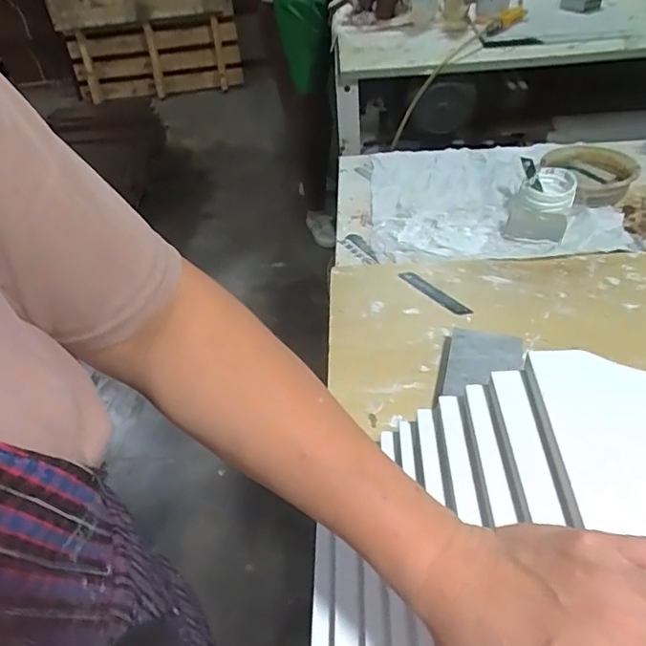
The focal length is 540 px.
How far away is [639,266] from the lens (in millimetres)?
626

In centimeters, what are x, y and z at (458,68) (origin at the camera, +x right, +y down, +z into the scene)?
(27.3, -51.4, 109.2)

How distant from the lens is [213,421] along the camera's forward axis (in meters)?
0.300

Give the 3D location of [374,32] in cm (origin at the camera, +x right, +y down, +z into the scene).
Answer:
(12.3, -70.2, 130.4)

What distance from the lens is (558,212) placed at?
675mm

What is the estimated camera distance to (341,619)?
0.361m

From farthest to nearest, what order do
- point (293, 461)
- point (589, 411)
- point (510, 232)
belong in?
1. point (510, 232)
2. point (589, 411)
3. point (293, 461)

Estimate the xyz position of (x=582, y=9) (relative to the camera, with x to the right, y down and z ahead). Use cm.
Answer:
(55.8, -67.5, 116.3)

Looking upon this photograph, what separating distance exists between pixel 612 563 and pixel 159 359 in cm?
24.1

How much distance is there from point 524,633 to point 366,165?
2.454 feet

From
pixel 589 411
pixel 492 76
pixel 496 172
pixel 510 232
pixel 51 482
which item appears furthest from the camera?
pixel 492 76

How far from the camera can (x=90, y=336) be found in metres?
0.282

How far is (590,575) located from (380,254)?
0.512m

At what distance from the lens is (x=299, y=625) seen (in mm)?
1195

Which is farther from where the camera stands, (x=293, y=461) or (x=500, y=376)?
(x=500, y=376)

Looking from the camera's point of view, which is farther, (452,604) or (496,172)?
(496,172)

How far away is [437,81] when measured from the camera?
1127mm

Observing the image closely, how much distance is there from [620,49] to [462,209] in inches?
24.60

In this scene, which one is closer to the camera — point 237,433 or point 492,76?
point 237,433

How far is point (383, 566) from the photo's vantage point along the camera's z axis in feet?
0.876

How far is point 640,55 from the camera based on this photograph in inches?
43.49

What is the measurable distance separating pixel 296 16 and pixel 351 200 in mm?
1326

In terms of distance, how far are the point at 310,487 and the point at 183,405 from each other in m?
0.084
